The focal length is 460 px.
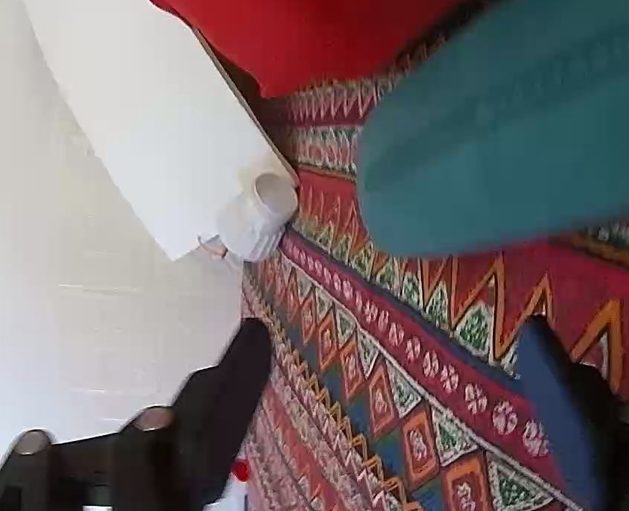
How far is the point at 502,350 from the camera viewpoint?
158 mm

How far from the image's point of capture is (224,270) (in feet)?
2.54

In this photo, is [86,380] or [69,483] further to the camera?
[86,380]

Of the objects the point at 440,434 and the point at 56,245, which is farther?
the point at 56,245

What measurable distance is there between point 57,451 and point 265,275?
0.44 metres

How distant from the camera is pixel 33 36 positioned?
585 mm

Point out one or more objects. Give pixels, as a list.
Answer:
- white box (144,76)
- teal oval case (569,106)

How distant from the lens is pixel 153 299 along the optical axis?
29.62 inches

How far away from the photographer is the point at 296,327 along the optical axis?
40.4cm

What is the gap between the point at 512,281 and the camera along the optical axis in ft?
0.51

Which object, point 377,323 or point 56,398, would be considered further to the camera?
point 56,398

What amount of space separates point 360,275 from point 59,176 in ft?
1.96

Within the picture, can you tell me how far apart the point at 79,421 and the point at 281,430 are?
0.53 metres

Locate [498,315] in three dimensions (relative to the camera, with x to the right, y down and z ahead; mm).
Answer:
(68, 24, 161)

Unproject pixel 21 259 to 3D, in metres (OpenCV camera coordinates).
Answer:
(-0.504, 0.021, 0.667)

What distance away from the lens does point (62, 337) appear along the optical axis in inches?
28.34

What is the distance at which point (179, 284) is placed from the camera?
2.488 ft

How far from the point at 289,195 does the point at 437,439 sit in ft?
0.89
